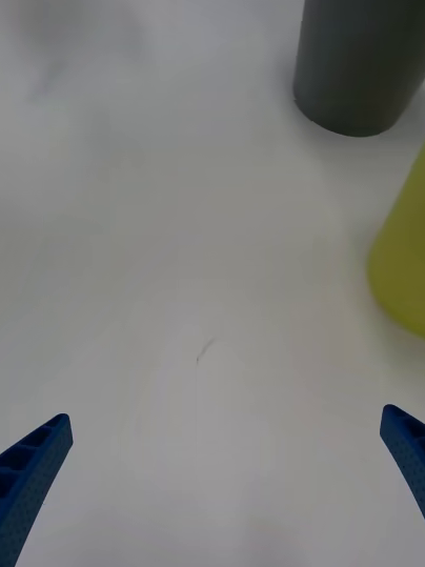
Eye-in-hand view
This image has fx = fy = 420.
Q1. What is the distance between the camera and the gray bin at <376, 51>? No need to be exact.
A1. Approx. 44 centimetres

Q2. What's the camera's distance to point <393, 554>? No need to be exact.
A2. Approx. 32 centimetres

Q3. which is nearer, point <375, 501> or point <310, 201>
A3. Point <375, 501>

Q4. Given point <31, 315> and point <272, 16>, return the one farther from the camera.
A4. Point <272, 16>

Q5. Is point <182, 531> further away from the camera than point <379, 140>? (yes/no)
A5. No

